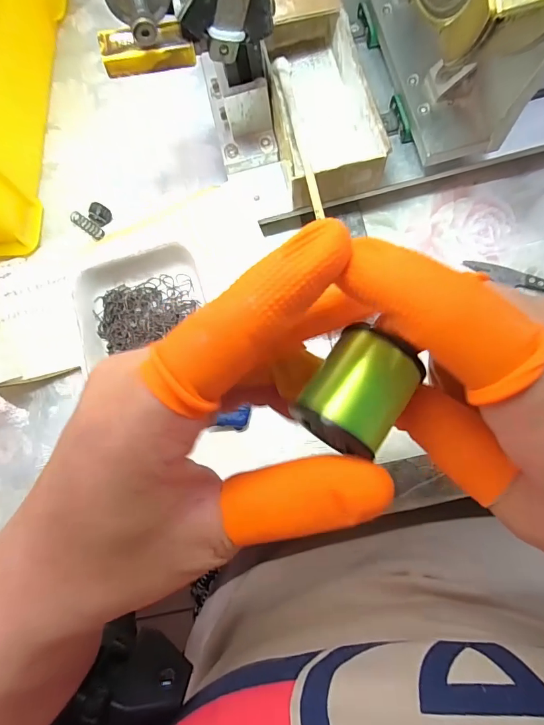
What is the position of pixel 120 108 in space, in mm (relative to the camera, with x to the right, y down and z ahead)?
(-112, -188, 308)

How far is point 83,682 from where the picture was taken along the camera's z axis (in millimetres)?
176

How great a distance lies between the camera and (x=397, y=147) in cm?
25.3

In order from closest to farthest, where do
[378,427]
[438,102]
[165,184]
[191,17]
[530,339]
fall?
[530,339]
[378,427]
[191,17]
[438,102]
[165,184]

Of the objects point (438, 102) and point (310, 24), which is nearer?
point (438, 102)

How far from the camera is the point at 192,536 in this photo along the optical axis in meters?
0.109

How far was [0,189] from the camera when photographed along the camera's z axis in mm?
256

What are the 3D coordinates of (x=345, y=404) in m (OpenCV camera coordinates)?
(0.019, 0.011, 0.110)

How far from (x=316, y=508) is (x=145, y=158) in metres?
0.283

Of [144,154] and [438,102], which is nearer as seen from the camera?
[438,102]

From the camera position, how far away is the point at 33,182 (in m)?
0.288

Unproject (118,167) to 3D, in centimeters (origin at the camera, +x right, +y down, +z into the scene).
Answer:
(-10.9, -13.8, 29.6)

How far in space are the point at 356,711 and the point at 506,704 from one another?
0.177 ft

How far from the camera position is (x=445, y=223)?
26.2 cm

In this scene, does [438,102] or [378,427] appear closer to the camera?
[378,427]

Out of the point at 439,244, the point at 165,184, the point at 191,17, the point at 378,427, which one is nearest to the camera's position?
the point at 378,427

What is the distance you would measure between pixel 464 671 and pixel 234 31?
0.273m

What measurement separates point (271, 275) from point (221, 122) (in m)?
0.216

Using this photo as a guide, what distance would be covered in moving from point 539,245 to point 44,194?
1.079 ft

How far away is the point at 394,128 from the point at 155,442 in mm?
247

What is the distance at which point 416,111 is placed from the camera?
23.3 cm

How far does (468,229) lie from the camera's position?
0.845ft

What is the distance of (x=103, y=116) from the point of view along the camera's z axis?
307 millimetres
